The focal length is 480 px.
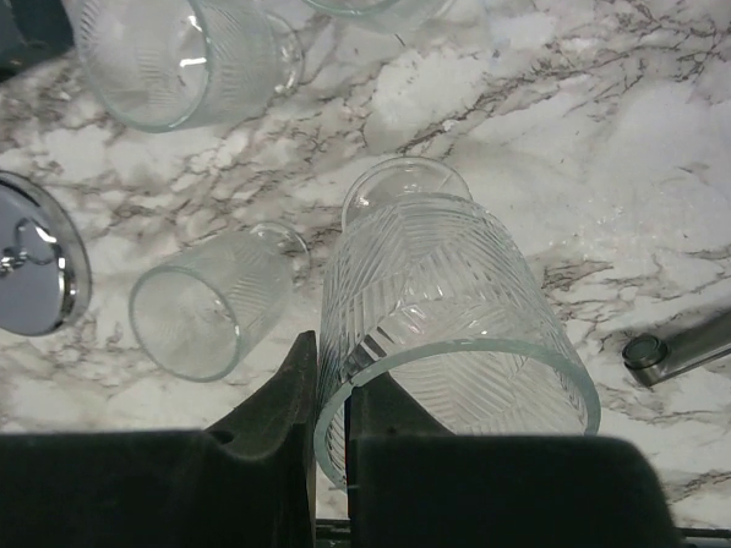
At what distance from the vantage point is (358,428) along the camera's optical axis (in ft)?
0.25

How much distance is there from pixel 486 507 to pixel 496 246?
109 millimetres

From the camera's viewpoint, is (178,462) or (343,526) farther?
(343,526)

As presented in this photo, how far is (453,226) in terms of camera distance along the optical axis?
0.14 metres

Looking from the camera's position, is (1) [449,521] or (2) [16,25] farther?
(2) [16,25]

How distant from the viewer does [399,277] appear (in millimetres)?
120

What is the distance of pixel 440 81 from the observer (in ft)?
0.93

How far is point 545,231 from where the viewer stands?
0.30 metres

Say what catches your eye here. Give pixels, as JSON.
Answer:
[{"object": "wine glass", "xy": [438, 310]}]

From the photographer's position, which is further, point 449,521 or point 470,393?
point 470,393

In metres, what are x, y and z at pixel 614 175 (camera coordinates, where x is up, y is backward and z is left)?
(0.056, -0.275, -0.143)

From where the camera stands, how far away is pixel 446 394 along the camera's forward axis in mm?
155

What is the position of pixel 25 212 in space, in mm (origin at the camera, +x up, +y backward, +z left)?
(49, -374, 269)

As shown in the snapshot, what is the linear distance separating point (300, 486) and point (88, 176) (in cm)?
37.6

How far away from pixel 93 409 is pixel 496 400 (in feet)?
1.49

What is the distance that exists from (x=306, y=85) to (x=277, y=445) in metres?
0.28

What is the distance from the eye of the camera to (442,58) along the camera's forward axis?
0.28 m

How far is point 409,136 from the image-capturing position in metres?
0.30
